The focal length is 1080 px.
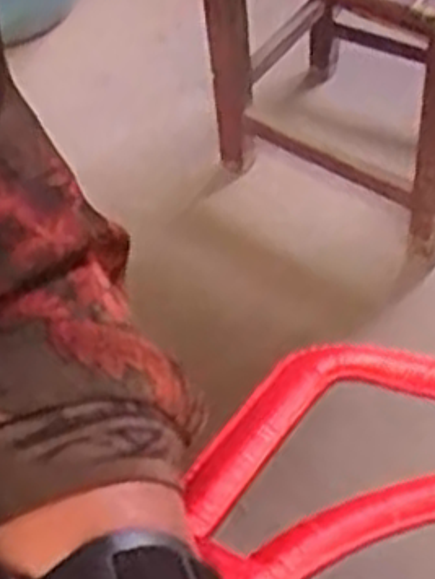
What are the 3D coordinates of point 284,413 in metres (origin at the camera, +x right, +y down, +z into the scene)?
(0.026, 0.048, 0.422)

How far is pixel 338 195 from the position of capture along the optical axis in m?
1.287

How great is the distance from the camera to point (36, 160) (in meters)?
0.360

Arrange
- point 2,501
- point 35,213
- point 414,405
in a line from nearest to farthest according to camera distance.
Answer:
point 2,501 < point 35,213 < point 414,405

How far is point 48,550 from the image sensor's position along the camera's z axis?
284 millimetres

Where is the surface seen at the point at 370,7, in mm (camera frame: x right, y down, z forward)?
(144, -265, 992)

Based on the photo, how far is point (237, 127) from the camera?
124.5 centimetres

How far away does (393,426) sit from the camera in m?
0.979

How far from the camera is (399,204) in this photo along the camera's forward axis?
3.896 ft

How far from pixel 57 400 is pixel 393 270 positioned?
3.236ft

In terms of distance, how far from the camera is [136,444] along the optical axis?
0.308 m

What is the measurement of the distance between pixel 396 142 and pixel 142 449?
1.125 m

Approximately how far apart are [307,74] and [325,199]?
0.259 m

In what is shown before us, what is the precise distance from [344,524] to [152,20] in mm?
1402

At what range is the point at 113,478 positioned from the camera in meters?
0.297

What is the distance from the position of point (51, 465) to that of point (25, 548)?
23 mm

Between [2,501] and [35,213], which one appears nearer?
[2,501]

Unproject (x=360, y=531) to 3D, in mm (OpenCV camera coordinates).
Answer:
(48, 80, 365)

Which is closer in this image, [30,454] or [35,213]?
[30,454]

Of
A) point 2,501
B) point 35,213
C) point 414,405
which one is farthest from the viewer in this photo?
point 414,405

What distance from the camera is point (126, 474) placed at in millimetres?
299

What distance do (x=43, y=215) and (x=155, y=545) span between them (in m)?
0.117
